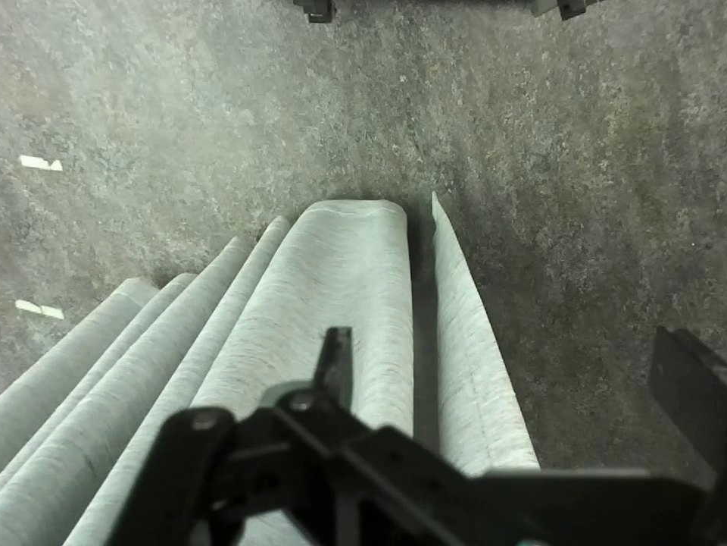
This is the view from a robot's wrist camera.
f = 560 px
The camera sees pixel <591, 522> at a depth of 8.4 centimetres.
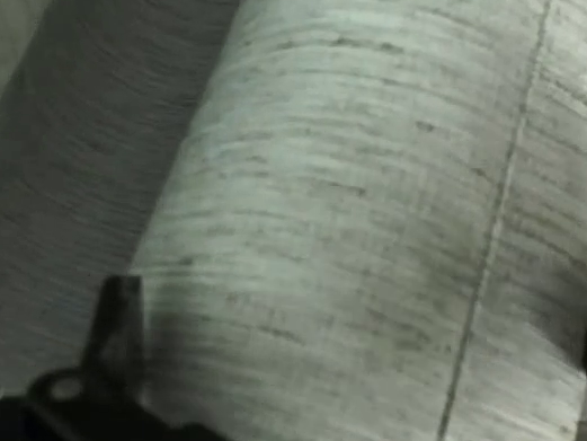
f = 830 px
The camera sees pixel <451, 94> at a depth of 16.7 centimetres.
